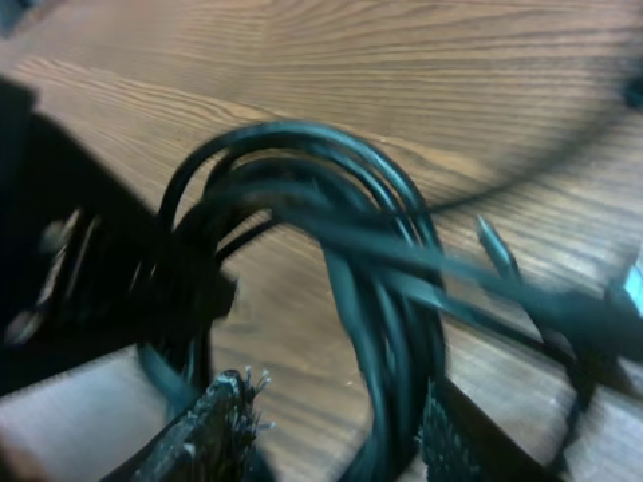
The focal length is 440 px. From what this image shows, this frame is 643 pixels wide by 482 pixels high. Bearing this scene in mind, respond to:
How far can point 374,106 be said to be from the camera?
328 millimetres

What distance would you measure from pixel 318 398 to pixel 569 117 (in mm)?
230

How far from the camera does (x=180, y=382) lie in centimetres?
13.5

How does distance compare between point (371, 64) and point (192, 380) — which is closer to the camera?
point (192, 380)

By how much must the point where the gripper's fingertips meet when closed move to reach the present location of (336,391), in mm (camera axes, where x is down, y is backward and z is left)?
(57, -170, -5)

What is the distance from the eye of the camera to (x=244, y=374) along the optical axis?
0.983 feet

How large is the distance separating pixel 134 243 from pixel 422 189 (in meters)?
0.206

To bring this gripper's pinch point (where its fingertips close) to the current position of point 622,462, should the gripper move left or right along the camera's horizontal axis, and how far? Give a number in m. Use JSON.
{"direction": "right", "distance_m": 0.131}

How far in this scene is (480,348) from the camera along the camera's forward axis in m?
0.234

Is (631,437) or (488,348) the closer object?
(631,437)

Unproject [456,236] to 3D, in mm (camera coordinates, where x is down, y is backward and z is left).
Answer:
(-3, -262, -83)

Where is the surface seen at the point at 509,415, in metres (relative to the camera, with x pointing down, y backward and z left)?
(0.089, -0.216, -0.096)

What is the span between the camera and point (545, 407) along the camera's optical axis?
210 mm

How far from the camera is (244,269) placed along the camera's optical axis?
33.2 cm

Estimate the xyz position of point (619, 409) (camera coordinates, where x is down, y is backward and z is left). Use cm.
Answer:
(7.9, -19.5, -14.0)

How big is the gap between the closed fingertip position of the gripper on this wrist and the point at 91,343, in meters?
0.065

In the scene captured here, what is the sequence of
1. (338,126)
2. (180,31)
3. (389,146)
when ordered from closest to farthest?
1. (389,146)
2. (338,126)
3. (180,31)

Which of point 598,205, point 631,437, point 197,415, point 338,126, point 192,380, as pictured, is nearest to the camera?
point 197,415

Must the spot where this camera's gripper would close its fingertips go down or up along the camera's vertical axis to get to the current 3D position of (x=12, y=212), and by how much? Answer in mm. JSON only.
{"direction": "up", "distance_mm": 40}

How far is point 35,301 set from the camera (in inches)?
3.88

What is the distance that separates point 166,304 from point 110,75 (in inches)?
19.86

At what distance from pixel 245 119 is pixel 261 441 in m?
0.263

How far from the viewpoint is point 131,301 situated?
12.4cm

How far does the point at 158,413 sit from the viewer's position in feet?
1.061

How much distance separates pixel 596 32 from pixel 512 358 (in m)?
0.211

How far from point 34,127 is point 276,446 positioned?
0.789ft
